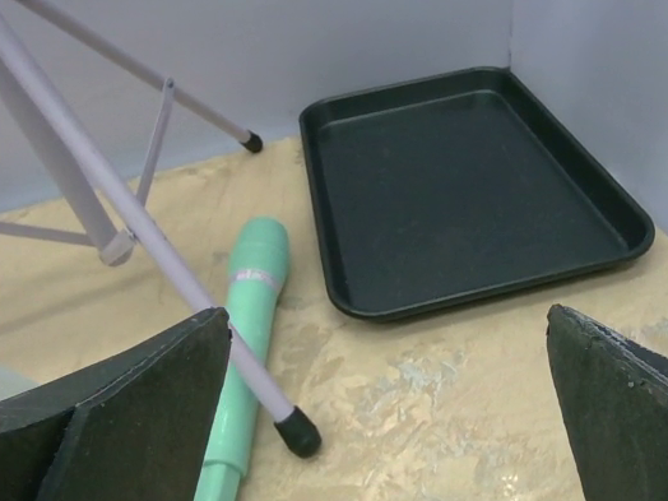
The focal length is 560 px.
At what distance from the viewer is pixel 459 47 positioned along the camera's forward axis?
634mm

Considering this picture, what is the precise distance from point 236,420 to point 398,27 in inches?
18.31

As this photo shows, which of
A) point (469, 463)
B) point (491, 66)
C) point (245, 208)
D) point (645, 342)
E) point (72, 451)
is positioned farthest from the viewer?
point (491, 66)

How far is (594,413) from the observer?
0.102 m

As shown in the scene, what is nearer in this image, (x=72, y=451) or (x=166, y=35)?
(x=72, y=451)

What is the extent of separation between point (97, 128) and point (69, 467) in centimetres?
60.7

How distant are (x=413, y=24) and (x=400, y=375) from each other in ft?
1.383

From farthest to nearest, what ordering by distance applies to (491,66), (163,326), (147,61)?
(491,66) → (147,61) → (163,326)

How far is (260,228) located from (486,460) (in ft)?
0.762

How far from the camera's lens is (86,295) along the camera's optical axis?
1.563 ft

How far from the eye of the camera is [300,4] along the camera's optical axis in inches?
22.63

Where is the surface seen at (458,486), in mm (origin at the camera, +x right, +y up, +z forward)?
(67, -126, 290)

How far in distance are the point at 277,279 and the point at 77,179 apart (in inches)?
5.94

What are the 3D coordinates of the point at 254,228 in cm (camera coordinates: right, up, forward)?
(-5.9, 1.6, 42.8)

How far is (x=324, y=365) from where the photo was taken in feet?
1.213

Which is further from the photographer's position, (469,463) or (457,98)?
(457,98)

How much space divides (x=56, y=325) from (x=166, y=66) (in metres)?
0.287

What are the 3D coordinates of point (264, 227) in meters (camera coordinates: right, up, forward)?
(-0.052, 0.017, 0.430)

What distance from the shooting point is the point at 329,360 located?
0.371 meters

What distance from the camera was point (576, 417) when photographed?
110 mm

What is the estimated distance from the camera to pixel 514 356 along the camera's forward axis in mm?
343

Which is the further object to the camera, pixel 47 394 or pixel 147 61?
pixel 147 61

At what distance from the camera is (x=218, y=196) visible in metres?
0.552
